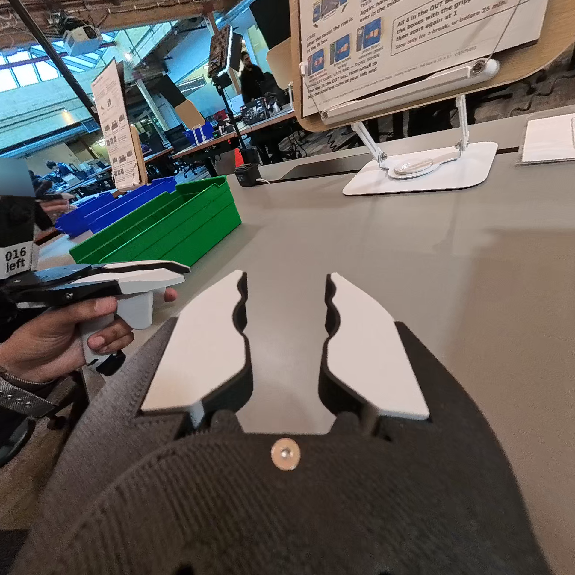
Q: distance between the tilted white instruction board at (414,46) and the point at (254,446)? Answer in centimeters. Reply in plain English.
distance from the tilted white instruction board at (414,46) to the point at (254,446) is roughly 43 cm
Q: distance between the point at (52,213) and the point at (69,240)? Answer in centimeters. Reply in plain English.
distance from the point at (52,213) to the point at (69,240) is roughly 26 cm
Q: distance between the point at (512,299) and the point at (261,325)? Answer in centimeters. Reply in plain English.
distance from the point at (512,299) to the point at (261,325) is roughly 24 cm
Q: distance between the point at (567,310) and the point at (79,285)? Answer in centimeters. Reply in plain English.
distance from the point at (567,310) to the point at (79,285) is roughly 40 cm
